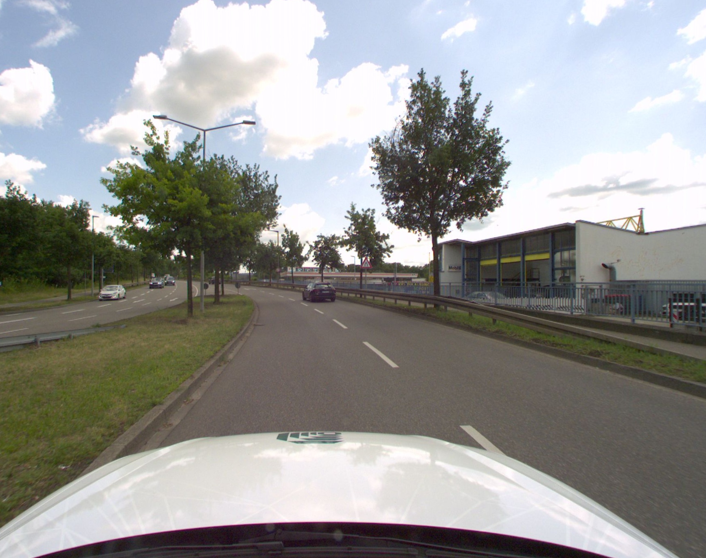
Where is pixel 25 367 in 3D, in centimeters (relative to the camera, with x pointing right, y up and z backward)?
(-593, -158, -644)

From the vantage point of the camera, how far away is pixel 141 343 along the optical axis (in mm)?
9096

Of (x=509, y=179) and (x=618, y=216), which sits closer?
(x=509, y=179)

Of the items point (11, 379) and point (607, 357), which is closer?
point (11, 379)

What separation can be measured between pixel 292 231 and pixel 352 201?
82.8 ft

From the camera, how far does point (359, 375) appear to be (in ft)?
21.0

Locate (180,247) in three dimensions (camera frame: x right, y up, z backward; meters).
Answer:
(-6.35, 1.13, -13.73)

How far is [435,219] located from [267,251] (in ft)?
161

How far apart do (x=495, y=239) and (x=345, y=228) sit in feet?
51.9

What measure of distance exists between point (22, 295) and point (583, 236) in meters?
47.4

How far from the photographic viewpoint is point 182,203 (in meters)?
12.6

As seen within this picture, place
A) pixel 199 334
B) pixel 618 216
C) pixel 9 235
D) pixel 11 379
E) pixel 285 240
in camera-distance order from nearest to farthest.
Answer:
pixel 11 379 < pixel 199 334 < pixel 9 235 < pixel 618 216 < pixel 285 240

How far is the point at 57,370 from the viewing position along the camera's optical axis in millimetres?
6206

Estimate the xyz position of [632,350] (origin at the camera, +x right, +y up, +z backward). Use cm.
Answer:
(446, -114, -706)

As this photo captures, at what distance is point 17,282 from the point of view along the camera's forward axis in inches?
1549

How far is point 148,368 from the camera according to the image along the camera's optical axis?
6.03 m

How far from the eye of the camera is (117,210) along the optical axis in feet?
44.2

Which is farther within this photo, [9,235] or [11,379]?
[9,235]

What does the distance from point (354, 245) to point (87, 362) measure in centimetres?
2187

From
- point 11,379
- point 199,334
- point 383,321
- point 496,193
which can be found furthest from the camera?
point 496,193

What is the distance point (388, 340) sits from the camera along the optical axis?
33.3 feet

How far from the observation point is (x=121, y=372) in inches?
234

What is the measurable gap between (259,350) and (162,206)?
1009 cm
